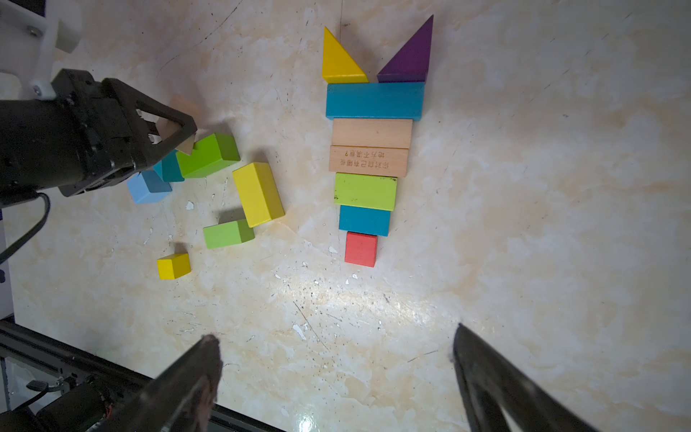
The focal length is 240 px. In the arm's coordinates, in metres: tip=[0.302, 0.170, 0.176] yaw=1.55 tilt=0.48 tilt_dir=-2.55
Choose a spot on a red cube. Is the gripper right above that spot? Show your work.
Red cube: pixel (361, 243)
Where the gripper would land: (384, 250)
Gap right in the picture ≈ -0.022 m
Gap up in the picture ≈ 0.008 m
Picture right, in the arm's axes = (cos(yaw), sin(yaw)) = (cos(1.55), sin(1.55)) = (0.021, 1.000)
Picture up, in the arm's axes = (-sin(yaw), cos(yaw)) = (-1.000, 0.021)
Move = gap right · picture right + gap up · picture up = -0.022 · (0.021, 1.000) + 0.008 · (-1.000, 0.021) = (-0.008, -0.022) m
New position = tip + move = (0.302, 0.170) + (-0.008, -0.022) = (0.294, 0.148) m
Length of the move = √((-0.008)² + (-0.022)²) = 0.023 m
Lined up (within 0.02 m)? 0.023 ≥ 0.02, so no
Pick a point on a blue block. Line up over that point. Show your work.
Blue block: pixel (375, 99)
Where the gripper would land: (384, 250)
Gap right in the picture ≈ -0.009 m
Gap up in the picture ≈ 0.134 m
Picture right, in the arm's axes = (cos(yaw), sin(yaw)) = (cos(1.55), sin(1.55)) = (0.021, 1.000)
Picture up, in the arm's axes = (-sin(yaw), cos(yaw)) = (-1.000, 0.021)
Move = gap right · picture right + gap up · picture up = -0.009 · (0.021, 1.000) + 0.134 · (-1.000, 0.021) = (-0.134, -0.006) m
New position = tip + move = (0.302, 0.170) + (-0.134, -0.006) = (0.168, 0.164) m
Length of the move = √((-0.134)² + (-0.006)²) = 0.134 m
Lined up already (within 0.02 m)? 0.134 ≥ 0.02, so no
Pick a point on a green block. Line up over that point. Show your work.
Green block: pixel (361, 191)
Where the gripper would land: (384, 250)
Gap right in the picture ≈ -0.022 m
Gap up in the picture ≈ 0.057 m
Picture right, in the arm's axes = (cos(yaw), sin(yaw)) = (cos(1.55), sin(1.55)) = (0.021, 1.000)
Picture up, in the arm's axes = (-sin(yaw), cos(yaw)) = (-1.000, 0.021)
Move = gap right · picture right + gap up · picture up = -0.022 · (0.021, 1.000) + 0.057 · (-1.000, 0.021) = (-0.057, -0.021) m
New position = tip + move = (0.302, 0.170) + (-0.057, -0.021) = (0.245, 0.149) m
Length of the move = √((-0.057)² + (-0.021)²) = 0.061 m
Lined up already (within 0.02 m)? 0.061 ≥ 0.02, so no
